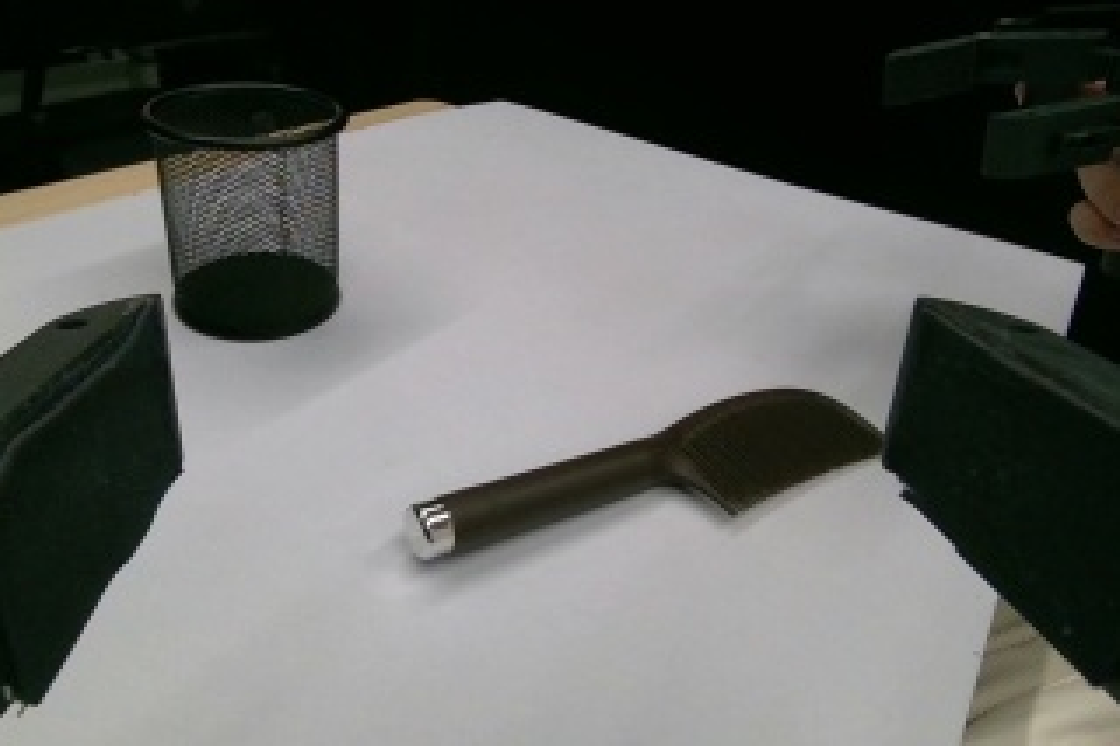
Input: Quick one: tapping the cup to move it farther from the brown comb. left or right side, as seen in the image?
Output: right
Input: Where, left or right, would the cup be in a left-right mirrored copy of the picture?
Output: right
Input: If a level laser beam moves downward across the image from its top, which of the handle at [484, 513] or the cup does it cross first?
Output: the cup
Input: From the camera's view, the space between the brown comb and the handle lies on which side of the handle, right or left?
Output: right
